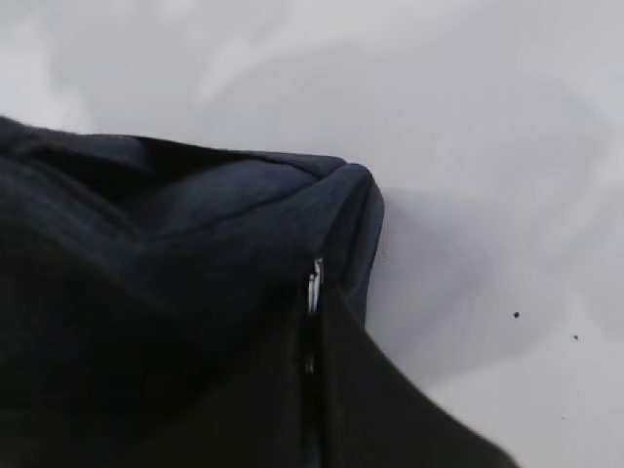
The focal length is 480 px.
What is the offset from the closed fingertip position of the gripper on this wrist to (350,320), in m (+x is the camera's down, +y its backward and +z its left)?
(-0.004, 0.024, -0.008)

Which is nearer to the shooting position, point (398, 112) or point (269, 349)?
point (269, 349)

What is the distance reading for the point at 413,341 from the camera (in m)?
0.21

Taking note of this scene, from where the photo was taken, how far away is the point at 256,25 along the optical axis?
0.32 metres

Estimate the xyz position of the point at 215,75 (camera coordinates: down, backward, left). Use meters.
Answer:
(-0.092, -0.313, 0.064)

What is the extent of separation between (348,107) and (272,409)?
0.720ft

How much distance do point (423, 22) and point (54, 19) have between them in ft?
1.04

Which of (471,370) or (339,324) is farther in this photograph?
(471,370)

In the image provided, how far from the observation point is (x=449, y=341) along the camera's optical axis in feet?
0.68

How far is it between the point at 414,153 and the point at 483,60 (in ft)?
0.20

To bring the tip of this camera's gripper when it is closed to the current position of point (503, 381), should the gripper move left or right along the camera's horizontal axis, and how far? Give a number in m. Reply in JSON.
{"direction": "right", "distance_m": 0.078}

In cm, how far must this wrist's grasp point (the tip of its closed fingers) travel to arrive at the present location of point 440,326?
10.8

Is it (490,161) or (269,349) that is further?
(490,161)

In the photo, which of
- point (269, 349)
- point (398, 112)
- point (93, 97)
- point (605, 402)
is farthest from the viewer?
point (93, 97)

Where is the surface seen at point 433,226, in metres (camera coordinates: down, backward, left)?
(0.005, -0.227, -0.056)

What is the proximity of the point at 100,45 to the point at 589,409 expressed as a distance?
0.38m

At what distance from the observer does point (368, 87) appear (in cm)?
26.8

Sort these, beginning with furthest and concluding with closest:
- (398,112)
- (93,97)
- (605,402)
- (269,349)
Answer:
(93,97), (398,112), (605,402), (269,349)

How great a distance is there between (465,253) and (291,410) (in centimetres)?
16.6

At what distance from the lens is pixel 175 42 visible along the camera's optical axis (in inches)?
13.30

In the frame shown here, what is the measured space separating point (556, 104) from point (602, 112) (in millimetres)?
20

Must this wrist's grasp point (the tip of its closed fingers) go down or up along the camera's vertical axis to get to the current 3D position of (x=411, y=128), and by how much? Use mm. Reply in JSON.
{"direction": "up", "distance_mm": 71}

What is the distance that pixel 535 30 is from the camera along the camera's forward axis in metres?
0.25

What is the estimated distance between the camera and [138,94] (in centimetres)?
33.2

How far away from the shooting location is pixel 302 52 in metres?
0.29

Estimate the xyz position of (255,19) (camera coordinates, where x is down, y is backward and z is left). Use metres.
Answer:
(-0.131, -0.319, 0.039)

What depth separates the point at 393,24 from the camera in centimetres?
27.8
